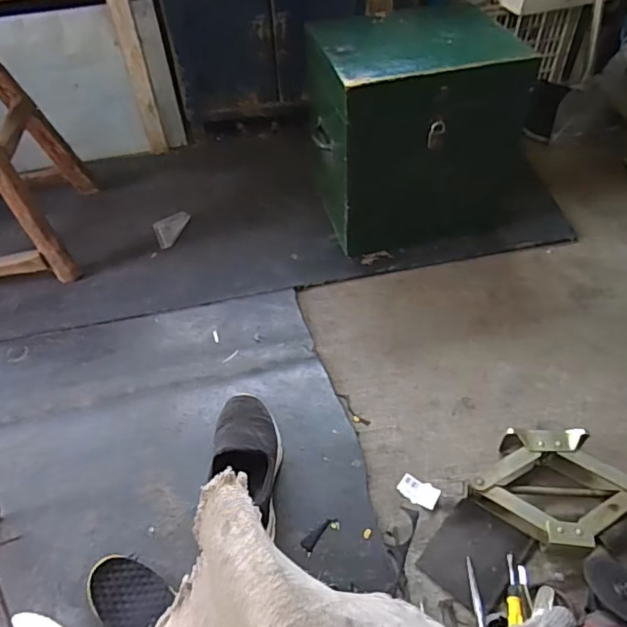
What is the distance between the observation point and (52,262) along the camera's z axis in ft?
3.385

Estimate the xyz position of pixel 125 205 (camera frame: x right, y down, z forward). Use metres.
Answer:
(-0.432, -0.248, 1.250)

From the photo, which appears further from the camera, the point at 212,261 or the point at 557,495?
the point at 212,261

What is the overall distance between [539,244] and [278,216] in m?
0.536

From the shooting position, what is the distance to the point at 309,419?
86.8cm

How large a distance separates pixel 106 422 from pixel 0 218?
0.617 metres

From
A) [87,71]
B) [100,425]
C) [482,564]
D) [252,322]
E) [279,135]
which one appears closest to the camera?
[482,564]

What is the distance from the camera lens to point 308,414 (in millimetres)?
876

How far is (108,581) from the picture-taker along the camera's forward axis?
695 millimetres

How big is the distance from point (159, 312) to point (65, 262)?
0.702 feet

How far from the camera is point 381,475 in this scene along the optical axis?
0.823 meters

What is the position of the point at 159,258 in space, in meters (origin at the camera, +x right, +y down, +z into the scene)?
(-0.313, -0.112, 1.104)

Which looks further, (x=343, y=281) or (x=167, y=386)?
(x=343, y=281)

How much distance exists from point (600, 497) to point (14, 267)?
1058 mm

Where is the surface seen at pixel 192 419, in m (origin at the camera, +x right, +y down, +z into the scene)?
(-0.194, 0.170, 0.866)

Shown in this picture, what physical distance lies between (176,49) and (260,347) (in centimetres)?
70.5

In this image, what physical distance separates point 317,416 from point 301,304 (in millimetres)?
247

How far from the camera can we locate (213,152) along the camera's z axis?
4.426 feet

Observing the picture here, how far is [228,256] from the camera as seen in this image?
110.6 centimetres

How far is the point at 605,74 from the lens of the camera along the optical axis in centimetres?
130.0

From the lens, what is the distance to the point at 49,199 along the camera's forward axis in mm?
1224

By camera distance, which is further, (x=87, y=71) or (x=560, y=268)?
(x=87, y=71)

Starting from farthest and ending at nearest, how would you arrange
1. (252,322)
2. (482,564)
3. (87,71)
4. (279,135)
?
(279,135) → (87,71) → (252,322) → (482,564)
